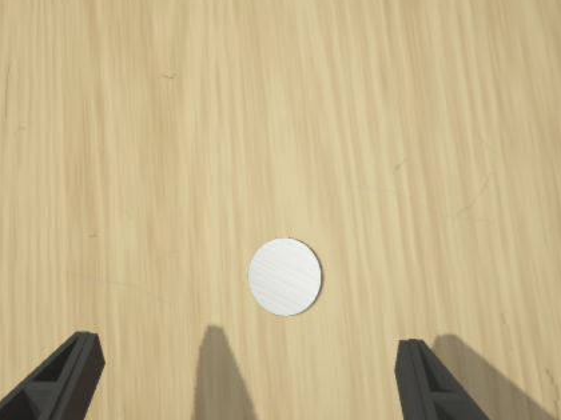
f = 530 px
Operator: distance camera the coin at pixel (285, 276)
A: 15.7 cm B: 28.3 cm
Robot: A: 15.7 cm
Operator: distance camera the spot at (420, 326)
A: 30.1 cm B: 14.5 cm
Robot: B: 14.5 cm
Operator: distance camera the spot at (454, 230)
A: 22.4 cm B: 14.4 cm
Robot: B: 14.4 cm
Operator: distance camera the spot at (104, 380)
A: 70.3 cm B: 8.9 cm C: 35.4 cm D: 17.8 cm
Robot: D: 17.8 cm
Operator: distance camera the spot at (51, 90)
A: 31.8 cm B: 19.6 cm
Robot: B: 19.6 cm
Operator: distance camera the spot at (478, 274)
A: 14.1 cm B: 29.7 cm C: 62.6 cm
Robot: A: 14.1 cm
